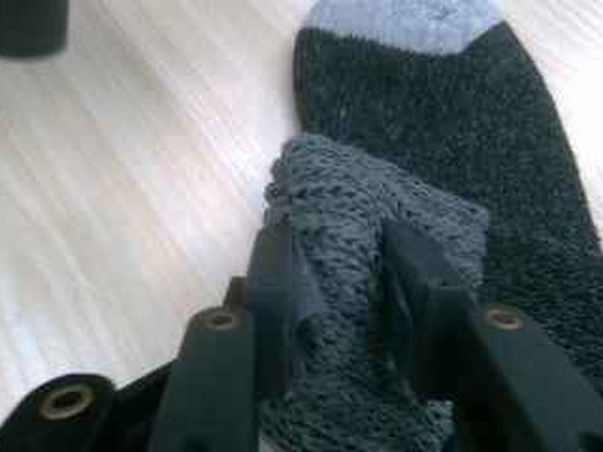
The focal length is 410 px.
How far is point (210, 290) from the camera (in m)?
0.128
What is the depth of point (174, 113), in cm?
15.0
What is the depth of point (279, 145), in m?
0.147
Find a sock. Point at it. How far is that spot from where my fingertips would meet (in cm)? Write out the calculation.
Where the fingertips would meet: at (331, 249), depth ≈ 11.2 cm
Sock: at (421, 89), depth ≈ 13.8 cm
Forward = object depth - fingertip depth = 13.8 - 11.2 = 2.6 cm
Right of the fingertips ≈ 3.2 cm
Down from the fingertips ≈ -5.3 cm
Total distance = √(forward² + right² + down²) = √(2.6² + 3.2² + (-5.3)²) = 6.7 cm
